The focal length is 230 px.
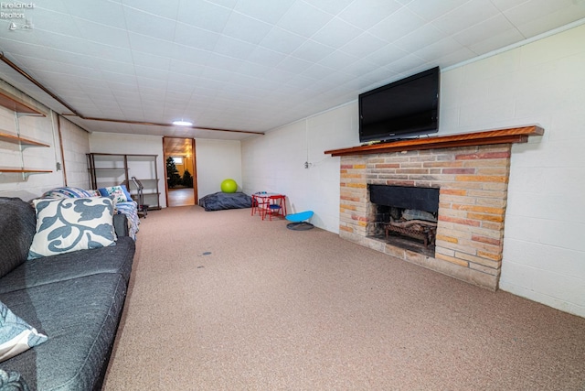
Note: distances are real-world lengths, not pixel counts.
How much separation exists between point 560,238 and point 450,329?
4.04ft

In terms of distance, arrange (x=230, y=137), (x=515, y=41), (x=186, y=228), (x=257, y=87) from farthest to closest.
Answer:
(x=230, y=137) > (x=186, y=228) > (x=257, y=87) > (x=515, y=41)

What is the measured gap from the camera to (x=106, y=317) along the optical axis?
115 centimetres

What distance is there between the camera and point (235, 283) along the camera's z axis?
7.54ft

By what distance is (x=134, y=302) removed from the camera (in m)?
1.97

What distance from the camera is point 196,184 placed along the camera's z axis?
742 cm

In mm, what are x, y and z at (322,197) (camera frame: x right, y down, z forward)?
(560, 34, 4367)

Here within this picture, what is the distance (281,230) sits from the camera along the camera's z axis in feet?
14.0

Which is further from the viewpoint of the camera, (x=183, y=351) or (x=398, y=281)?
(x=398, y=281)

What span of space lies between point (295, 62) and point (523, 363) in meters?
2.87

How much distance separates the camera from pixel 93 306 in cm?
118

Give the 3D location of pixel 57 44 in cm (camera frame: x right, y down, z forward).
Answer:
(-202, -129, 199)

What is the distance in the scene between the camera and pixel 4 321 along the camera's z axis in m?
0.87

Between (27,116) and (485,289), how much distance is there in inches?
222

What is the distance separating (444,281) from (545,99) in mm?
1785

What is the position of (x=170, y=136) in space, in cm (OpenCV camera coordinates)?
(-357, -171, 677)

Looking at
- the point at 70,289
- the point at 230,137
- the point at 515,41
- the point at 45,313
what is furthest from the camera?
the point at 230,137

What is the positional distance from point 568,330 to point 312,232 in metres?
3.00

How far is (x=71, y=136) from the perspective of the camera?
469cm

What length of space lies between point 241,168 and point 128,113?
161 inches

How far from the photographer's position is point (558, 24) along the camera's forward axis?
5.79 ft

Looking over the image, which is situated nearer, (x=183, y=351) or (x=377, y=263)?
(x=183, y=351)

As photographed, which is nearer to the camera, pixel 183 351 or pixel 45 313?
pixel 45 313
